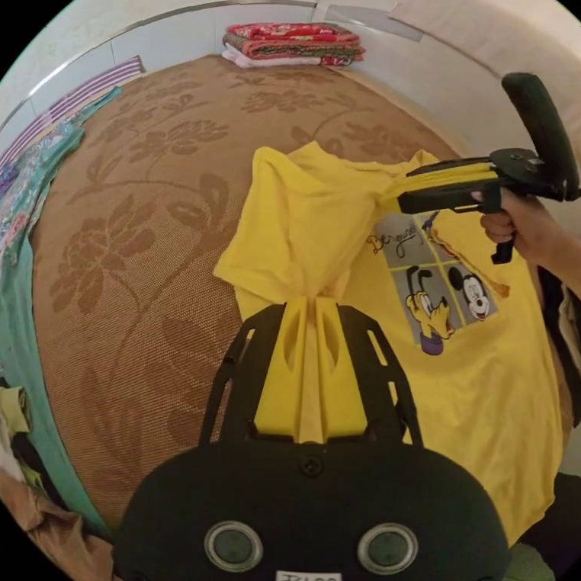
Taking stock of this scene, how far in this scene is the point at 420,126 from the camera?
1.431 feet

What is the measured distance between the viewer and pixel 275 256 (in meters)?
0.24

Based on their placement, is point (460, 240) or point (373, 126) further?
point (373, 126)

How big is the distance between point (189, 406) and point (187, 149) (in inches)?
16.12

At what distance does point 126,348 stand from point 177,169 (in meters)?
0.28

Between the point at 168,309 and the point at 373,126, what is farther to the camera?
the point at 373,126

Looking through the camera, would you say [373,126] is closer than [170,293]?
No

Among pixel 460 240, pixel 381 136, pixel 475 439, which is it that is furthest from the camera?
pixel 381 136

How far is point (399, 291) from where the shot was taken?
233 mm

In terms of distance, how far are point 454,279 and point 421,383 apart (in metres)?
0.16

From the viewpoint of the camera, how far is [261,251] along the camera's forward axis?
0.25 meters

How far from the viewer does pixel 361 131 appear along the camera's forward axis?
0.38m

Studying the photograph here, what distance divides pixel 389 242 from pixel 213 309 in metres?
0.23

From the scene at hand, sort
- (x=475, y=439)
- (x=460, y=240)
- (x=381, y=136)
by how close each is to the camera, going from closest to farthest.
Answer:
(x=475, y=439) < (x=460, y=240) < (x=381, y=136)

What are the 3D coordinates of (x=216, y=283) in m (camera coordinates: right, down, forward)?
(-0.082, -0.008, 0.233)

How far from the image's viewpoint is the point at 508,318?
22.2 cm

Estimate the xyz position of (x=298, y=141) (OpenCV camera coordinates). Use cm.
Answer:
(0.8, -27.1, 34.0)

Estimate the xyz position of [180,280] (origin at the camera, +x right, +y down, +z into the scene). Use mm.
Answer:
(-127, -13, 232)

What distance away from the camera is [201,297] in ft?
0.74

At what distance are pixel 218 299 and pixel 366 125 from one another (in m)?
0.49

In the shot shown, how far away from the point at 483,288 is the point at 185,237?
0.43 metres

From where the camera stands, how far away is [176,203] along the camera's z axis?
0.28m

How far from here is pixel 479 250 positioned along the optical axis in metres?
0.26
